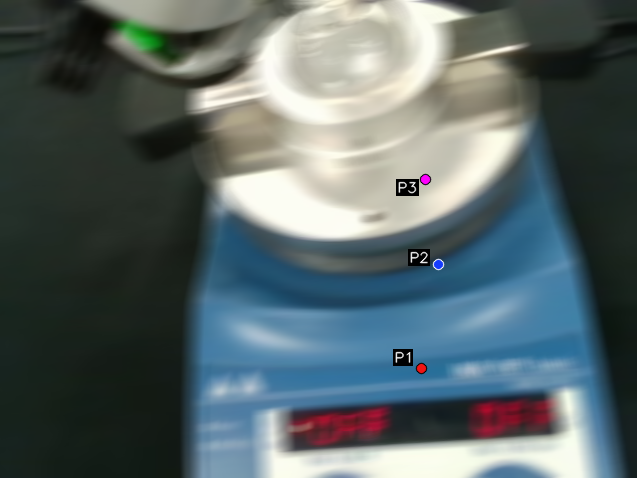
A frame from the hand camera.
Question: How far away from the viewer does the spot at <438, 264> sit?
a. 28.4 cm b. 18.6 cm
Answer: a

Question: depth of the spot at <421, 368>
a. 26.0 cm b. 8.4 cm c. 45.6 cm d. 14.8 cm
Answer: a

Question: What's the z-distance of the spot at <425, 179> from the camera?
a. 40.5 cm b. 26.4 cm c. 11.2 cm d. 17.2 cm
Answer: b

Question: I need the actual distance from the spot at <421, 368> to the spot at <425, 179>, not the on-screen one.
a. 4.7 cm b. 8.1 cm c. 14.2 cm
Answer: b

